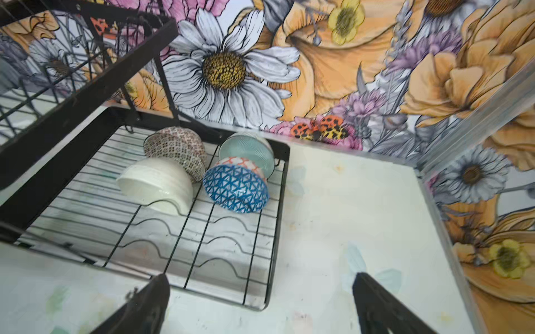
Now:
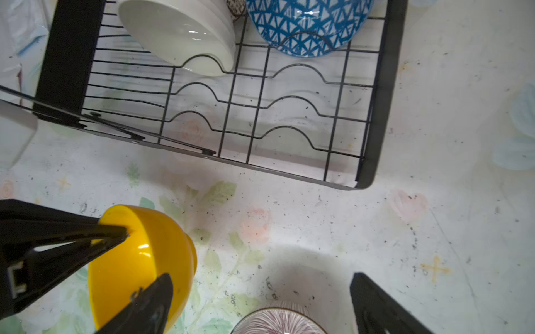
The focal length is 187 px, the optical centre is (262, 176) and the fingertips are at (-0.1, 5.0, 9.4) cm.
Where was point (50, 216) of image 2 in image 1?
out of view
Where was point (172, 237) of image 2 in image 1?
out of view
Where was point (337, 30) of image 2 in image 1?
[254, 202]
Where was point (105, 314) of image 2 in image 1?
out of view
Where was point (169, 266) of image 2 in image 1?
out of view
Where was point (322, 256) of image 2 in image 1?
out of view
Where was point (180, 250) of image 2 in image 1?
out of view
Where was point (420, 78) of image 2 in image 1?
[301, 232]
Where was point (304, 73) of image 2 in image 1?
[235, 221]
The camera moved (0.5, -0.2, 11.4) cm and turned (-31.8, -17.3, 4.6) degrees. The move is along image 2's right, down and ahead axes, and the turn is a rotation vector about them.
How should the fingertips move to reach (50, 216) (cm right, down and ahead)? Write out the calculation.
Match in image 1: out of view, so can't triangulate
Depth ≈ 15.2 cm
Right of the camera ≈ -17.3 cm
Down from the camera ≈ 3.0 cm
From the fingertips = (right, down, depth) - fingertips = (-17.3, 3.0, 15.2) - (-0.1, 5.0, 9.4) = (-17.2, -2.0, 5.8) cm
Would the fingertips close on that exact spot? no
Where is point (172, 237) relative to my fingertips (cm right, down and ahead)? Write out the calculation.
Match in image 1: out of view, so can't triangulate
Depth ≈ 15.4 cm
Right of the camera ≈ -7.3 cm
Down from the camera ≈ 4.7 cm
From the fingertips = (right, down, depth) - fingertips = (-7.3, 4.7, 15.4) - (-0.1, 5.0, 9.4) = (-7.2, -0.3, 6.0) cm
Would the fingertips close on that exact spot? no
